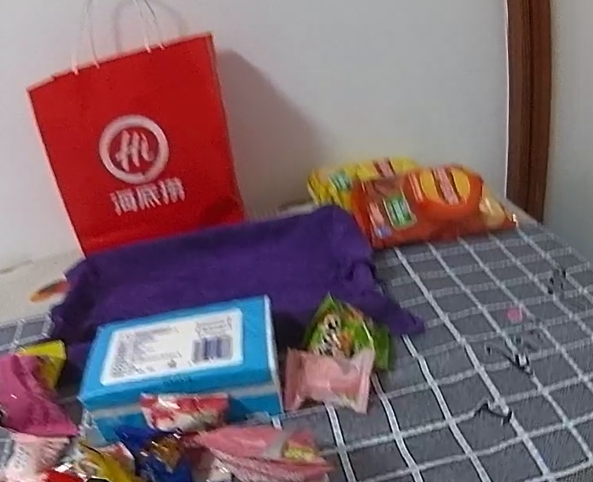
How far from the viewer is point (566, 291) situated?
17.90 inches

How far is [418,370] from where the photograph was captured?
380 millimetres

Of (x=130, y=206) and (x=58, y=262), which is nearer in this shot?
(x=130, y=206)

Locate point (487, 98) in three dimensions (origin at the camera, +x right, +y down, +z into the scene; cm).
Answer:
(30.7, -24.9, 74.2)

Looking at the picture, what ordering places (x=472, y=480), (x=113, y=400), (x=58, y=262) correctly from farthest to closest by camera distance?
(x=58, y=262) → (x=113, y=400) → (x=472, y=480)

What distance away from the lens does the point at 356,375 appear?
357mm

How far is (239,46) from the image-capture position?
653mm

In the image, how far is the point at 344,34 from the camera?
66.8 centimetres

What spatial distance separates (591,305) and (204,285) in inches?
16.57

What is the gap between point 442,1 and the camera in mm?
662

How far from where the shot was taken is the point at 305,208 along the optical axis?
0.713 m

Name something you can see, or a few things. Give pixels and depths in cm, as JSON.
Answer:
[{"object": "checked worktop", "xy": [477, 441], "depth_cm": 30.6}]

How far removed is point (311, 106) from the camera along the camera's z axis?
2.322 feet

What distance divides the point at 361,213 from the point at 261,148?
0.222 meters

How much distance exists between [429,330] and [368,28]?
46.9cm

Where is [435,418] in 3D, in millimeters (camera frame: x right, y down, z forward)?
(104, 130, 333)

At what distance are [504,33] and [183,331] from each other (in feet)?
2.218

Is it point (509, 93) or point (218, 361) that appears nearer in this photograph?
point (218, 361)
